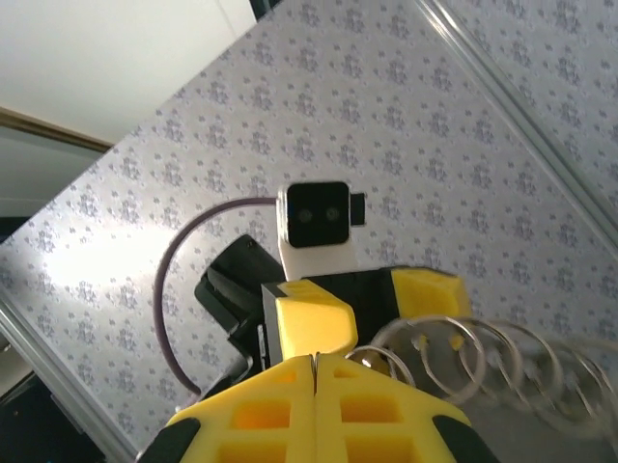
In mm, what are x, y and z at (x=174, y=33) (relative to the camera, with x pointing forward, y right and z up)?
(2259, -822, 1202)

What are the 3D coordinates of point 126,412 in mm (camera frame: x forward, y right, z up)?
(763, -377, -369)

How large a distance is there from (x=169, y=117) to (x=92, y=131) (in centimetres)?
219.3

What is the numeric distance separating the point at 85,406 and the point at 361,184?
71.2cm

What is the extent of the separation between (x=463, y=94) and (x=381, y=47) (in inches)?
7.11

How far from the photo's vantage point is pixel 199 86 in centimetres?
73.6

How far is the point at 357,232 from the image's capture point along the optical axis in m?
0.739

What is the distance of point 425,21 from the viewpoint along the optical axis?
2.365ft

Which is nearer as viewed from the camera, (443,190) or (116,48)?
(443,190)

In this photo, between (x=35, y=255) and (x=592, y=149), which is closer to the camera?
(x=592, y=149)

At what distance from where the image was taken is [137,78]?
93.05 inches

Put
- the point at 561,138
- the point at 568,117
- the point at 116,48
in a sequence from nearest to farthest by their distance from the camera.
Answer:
the point at 568,117 → the point at 561,138 → the point at 116,48

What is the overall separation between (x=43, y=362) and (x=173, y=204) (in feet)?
1.341

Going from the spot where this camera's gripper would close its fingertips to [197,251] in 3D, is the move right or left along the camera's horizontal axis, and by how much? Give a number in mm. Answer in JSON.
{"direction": "left", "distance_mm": 225}

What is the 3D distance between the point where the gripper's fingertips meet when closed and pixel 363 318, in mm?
144

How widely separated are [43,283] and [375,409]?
0.886m

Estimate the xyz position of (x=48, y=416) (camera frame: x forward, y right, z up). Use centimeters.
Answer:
(81.4, -57.0, -40.2)

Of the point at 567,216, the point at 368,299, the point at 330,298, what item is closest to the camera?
the point at 330,298

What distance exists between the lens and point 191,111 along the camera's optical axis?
0.739 m

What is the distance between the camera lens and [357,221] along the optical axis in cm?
25.3

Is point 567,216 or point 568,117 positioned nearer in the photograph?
point 568,117

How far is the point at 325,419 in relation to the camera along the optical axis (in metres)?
0.063

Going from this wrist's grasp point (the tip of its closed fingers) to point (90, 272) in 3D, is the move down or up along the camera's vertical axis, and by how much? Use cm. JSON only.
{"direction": "down", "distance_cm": 4.7}

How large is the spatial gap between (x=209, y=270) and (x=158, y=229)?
50.0 centimetres

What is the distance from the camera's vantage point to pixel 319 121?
73.4 cm

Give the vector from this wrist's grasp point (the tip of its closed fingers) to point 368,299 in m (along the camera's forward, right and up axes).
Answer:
(0.142, 0.035, -0.007)

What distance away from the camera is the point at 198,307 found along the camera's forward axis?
75.2 centimetres
